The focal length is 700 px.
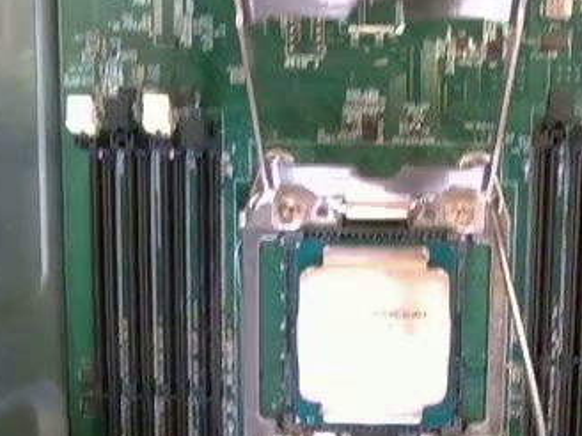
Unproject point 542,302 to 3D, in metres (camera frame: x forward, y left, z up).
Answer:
(0.189, -0.071, -0.024)

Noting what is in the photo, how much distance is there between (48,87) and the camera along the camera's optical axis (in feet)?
0.675

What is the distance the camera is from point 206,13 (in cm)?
20.4

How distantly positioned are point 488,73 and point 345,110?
0.041 m

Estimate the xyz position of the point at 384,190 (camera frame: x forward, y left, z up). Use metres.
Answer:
(0.190, -0.026, 0.007)

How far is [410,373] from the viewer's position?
7.48 inches

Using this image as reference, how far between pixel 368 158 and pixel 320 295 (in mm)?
41

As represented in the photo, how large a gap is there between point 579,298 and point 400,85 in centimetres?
7.8

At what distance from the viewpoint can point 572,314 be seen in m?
0.188

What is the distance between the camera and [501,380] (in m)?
0.192

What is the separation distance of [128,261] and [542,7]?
13.5 centimetres

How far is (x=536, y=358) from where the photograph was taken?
0.190m

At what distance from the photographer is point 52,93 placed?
20.7cm

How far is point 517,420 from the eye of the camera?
0.632ft

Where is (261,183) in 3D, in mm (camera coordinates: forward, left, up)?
(199, 8, 9)

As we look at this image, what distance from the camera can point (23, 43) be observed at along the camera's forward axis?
197 mm

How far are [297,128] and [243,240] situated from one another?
35mm

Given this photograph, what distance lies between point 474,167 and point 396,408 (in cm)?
7.1
